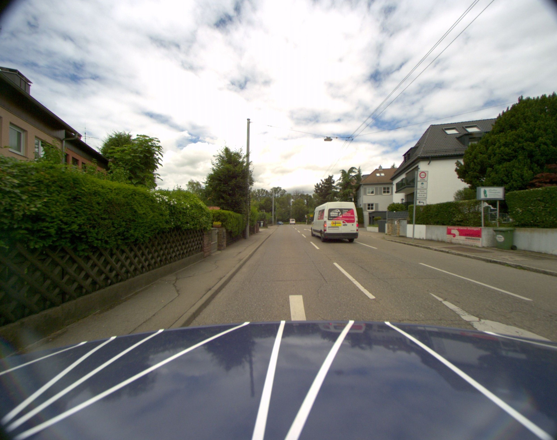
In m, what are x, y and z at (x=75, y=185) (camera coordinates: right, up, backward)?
(-3.06, 0.52, -3.13)

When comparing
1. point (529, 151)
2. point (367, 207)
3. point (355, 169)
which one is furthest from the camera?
point (355, 169)

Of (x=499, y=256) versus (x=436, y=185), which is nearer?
(x=499, y=256)

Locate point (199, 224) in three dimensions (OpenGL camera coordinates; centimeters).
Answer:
(-247, -14, -646)

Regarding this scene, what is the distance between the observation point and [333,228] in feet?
36.0

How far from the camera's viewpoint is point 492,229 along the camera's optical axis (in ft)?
29.4

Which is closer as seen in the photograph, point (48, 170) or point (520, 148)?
point (48, 170)

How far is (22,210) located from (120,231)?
1.15 metres

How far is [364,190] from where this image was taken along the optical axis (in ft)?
121

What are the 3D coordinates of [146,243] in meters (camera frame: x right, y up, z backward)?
(-2.60, -0.47, -4.06)

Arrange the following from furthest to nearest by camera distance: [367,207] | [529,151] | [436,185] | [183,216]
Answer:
[367,207]
[436,185]
[529,151]
[183,216]

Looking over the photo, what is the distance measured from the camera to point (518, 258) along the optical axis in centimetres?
658

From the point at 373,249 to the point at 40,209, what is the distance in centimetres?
990

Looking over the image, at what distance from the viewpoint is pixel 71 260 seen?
276 centimetres

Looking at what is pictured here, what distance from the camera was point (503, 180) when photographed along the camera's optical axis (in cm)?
939

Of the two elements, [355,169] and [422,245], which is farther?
[355,169]

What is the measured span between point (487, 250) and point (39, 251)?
12773 mm

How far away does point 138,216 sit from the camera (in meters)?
3.77

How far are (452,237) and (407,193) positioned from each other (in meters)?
15.9

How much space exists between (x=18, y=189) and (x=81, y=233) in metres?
0.75

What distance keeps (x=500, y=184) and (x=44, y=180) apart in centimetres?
1457

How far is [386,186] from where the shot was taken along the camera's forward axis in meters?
39.6

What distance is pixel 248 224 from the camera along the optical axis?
14193 mm
